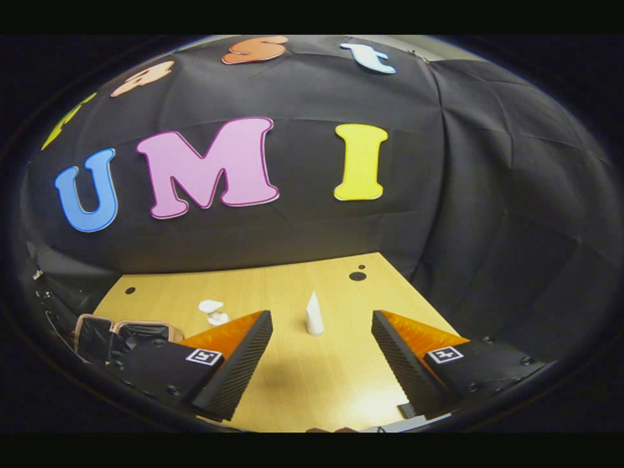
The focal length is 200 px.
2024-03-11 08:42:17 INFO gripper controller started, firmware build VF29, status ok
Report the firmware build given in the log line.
VF29
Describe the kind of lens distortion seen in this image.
Strong fisheye distortion with dark edges
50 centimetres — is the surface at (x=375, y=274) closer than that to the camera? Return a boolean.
False
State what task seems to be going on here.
The gripper seems to be approaching a small white pointed object on the table, perhaps to pick it up.
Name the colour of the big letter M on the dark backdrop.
Light purple
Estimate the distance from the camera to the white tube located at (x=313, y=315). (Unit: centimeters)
37.5 centimetres.
